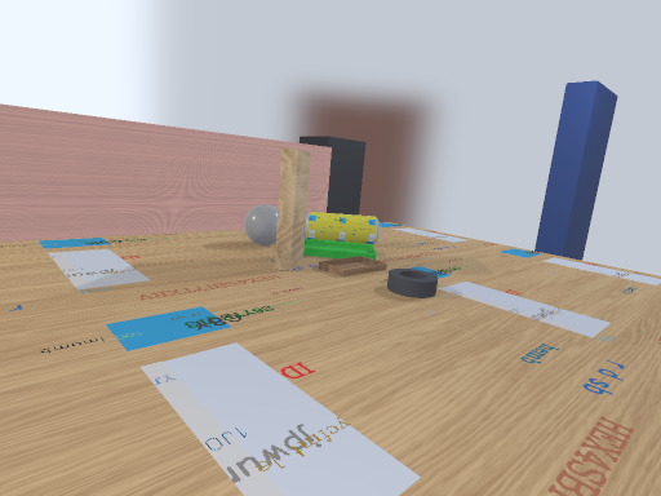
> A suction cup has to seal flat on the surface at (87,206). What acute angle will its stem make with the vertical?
90°
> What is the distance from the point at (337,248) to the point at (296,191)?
19 cm
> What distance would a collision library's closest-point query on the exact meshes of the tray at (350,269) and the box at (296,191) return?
3 cm
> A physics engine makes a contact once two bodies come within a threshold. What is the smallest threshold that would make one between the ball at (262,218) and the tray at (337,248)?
3 cm
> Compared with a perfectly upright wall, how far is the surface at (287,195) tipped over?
0°
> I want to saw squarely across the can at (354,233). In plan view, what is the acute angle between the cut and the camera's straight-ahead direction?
6°
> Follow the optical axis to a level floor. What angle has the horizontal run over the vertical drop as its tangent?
79°
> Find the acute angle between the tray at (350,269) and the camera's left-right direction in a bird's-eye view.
42°
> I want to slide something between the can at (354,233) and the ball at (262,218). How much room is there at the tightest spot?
5 cm
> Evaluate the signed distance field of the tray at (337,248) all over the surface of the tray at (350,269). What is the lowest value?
1 cm
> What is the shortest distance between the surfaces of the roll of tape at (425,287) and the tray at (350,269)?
5 cm
